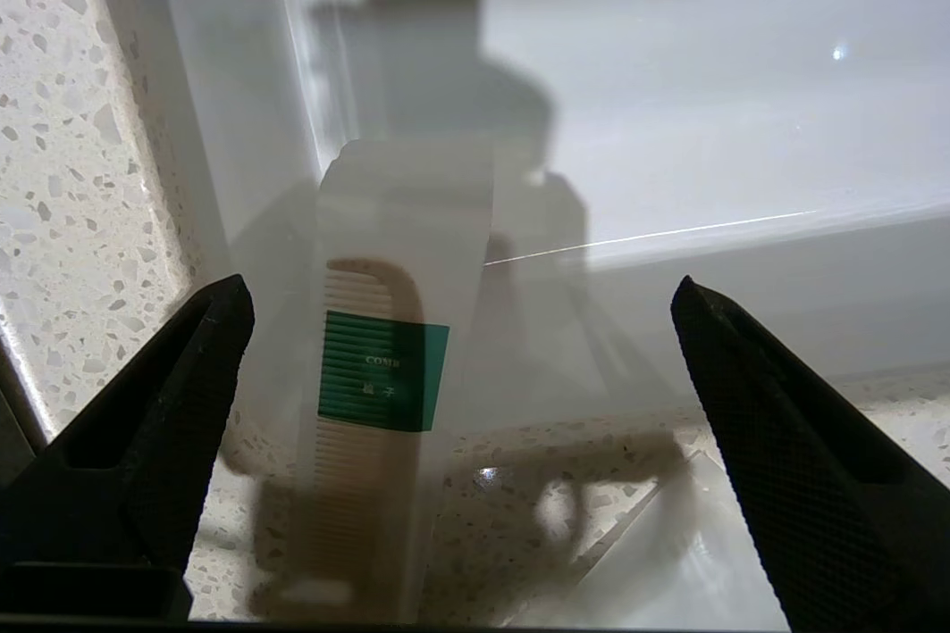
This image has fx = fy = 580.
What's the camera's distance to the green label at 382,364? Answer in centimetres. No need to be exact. I'd say 14 centimeters.
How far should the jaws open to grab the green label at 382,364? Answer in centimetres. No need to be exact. Roughly 3 centimeters.
